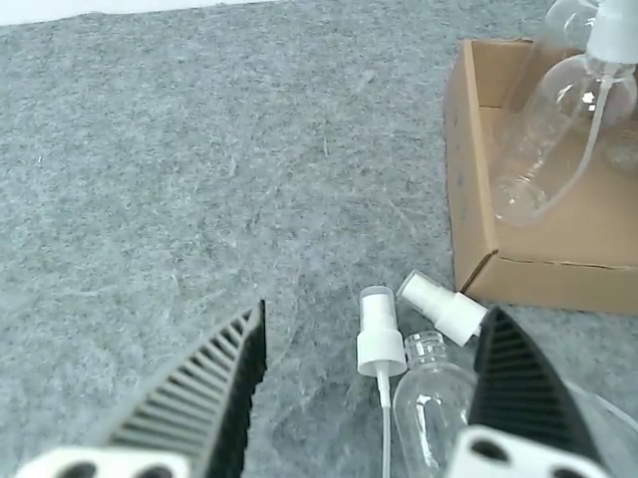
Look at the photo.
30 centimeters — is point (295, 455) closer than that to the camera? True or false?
true
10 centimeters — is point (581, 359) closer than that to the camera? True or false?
false
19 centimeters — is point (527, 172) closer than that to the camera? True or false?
false
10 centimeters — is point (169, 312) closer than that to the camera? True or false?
false
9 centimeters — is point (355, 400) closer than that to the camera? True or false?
false
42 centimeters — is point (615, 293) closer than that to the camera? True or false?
true
